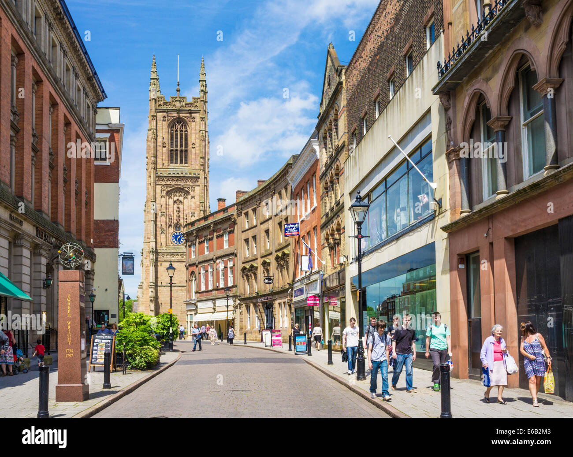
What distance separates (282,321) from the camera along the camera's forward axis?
54.4 metres

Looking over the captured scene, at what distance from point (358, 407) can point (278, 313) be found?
42769 millimetres

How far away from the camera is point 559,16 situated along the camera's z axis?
1248 centimetres

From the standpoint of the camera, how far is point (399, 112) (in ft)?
77.3

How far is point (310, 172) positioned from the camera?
147 feet

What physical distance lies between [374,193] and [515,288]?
13.7 m

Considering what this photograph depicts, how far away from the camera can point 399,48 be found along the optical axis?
78.8 ft

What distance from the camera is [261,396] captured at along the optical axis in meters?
14.6

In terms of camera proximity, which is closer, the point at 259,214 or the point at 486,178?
the point at 486,178

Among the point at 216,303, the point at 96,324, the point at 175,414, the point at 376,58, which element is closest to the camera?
the point at 175,414

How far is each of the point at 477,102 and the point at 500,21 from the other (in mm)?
3008

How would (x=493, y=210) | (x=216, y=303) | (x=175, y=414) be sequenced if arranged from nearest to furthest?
1. (x=175, y=414)
2. (x=493, y=210)
3. (x=216, y=303)

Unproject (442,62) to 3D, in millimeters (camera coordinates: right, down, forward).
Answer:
(4566, -4856, 19047)

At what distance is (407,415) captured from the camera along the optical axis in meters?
10.9

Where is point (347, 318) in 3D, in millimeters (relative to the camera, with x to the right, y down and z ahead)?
(3021, 4483, 32406)

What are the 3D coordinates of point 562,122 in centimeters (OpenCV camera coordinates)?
(537, -206, 1264)

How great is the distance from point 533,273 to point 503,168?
8.99 ft

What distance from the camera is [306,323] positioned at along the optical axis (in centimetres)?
4638

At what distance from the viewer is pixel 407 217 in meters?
23.2

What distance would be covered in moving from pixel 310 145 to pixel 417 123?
21.6 m

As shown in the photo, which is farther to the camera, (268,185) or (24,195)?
(268,185)

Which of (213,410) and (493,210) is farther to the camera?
(493,210)

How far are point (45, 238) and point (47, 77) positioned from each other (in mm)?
8211
